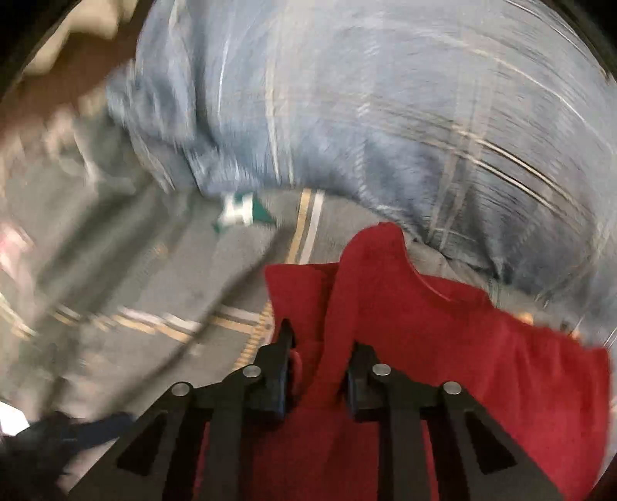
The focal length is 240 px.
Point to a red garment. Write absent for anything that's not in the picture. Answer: <443, 347>
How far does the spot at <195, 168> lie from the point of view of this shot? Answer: 238mm
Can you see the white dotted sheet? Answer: No
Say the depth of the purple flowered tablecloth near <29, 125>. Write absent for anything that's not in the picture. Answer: absent
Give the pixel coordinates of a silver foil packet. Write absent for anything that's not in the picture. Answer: absent
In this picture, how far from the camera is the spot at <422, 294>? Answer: 130mm
